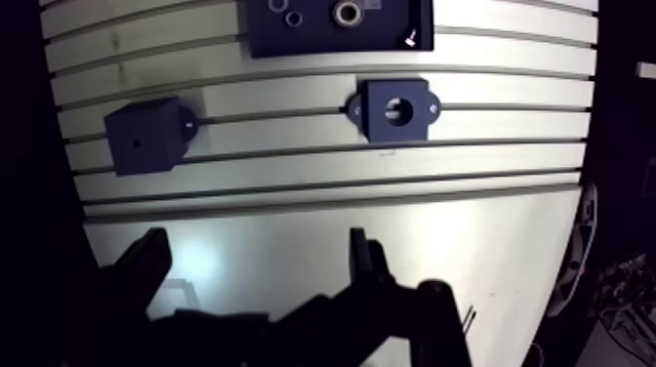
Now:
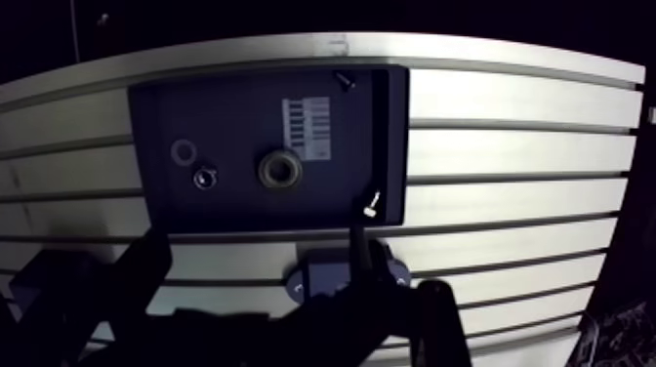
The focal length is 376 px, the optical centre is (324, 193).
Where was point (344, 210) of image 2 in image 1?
[391, 45]
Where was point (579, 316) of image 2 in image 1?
[578, 173]
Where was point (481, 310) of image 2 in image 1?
[498, 148]
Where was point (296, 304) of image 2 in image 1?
[355, 127]
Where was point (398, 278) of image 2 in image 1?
[432, 104]
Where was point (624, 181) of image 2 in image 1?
[594, 51]
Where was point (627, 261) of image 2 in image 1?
[626, 208]
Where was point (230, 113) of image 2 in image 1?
out of view
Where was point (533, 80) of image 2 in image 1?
out of view
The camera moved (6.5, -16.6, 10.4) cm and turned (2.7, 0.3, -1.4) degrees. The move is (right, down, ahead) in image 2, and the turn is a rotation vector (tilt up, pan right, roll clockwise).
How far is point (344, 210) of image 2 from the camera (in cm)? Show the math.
In image 1: (391, 45)
Lens distortion: too large to triangulate
Depth ~ 31.6 cm
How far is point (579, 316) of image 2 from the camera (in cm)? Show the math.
In image 1: (578, 173)
Lens distortion: too large to triangulate
Depth ~ 40.4 cm
